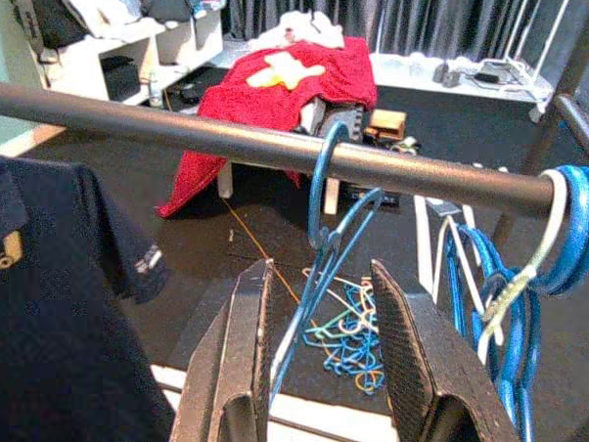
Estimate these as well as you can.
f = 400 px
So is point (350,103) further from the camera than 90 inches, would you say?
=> no
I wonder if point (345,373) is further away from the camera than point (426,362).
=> yes
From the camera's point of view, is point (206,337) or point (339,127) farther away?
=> point (339,127)
